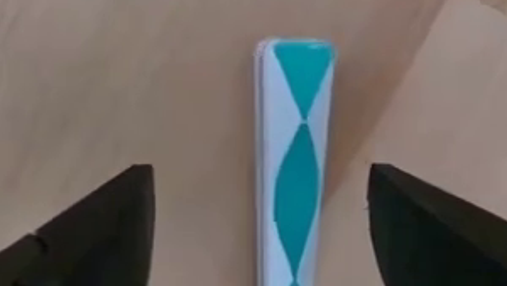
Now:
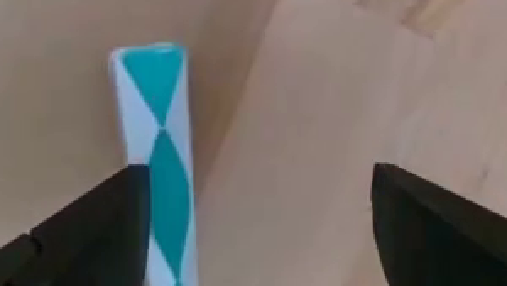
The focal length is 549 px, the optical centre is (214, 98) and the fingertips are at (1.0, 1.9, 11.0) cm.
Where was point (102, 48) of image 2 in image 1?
[254, 38]
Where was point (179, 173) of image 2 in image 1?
[313, 171]
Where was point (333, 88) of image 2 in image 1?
[482, 108]
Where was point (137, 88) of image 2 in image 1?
[286, 80]
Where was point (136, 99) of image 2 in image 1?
[283, 89]
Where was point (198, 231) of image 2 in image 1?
[321, 232]
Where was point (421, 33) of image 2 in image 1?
out of view
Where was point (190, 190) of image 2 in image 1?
[319, 190]
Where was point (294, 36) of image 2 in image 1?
[452, 49]
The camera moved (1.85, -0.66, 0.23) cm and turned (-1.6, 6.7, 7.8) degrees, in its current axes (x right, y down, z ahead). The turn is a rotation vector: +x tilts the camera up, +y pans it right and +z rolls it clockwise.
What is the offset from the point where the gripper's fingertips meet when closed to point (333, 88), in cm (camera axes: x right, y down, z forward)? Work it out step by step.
Same point in image 1: (482, 108)
Lens distortion: small
With the camera's turn undone = (482, 108) rotated by (1.6, -6.7, -7.8) degrees = (405, 62)
Shift in x = 405 - 333 = 72 px
Pixels from centre = 405 - 214 = 191 px
Depth = (focal length * move right - pixels from centre * move ahead) / shift = (549 * 1.85 - 191 * 0.23) / 72 = (1015.65 - 43.93) / 72 = 971.72 / 72 = 13.5 cm
Right of the camera = (x - centre x) * depth / focal length = (333 - 214) * 13.5 / 549 = 2.9 cm
Down from the camera = (y - centre y) * depth / focal length = (88 - 98) * 13.5 / 549 = -0.2 cm
Offset = (right, down, depth) - fingertips = (2.9, -0.2, 13.5) - (1.0, 1.9, 11.0) = (1.9, -2.1, 2.5) cm
Would closing now pinch that exact spot? no
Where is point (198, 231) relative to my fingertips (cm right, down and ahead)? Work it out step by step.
Same point in image 1: (321, 232)
Lens distortion: small
With the camera's turn undone = (321, 232) rotated by (1.6, -6.7, -7.8) degrees = (271, 203)
Shift in x = 271 - 198 = 73 px
Pixels from centre = 271 - 214 = 57 px
Depth = (focal length * move right - pixels from centre * move ahead) / shift = (549 * 1.85 - 57 * 0.23) / 73 = (1015.65 - 13.11) / 73 = 1002.54 / 73 = 13.7 cm
Right of the camera = (x - centre x) * depth / focal length = (198 - 214) * 13.7 / 549 = -0.4 cm
Down from the camera = (y - centre y) * depth / focal length = (231 - 98) * 13.7 / 549 = 3.3 cm
Offset = (right, down, depth) - fingertips = (-0.4, 3.3, 13.7) - (1.0, 1.9, 11.0) = (-1.4, 1.4, 2.7) cm
Would closing now pinch that exact spot? no
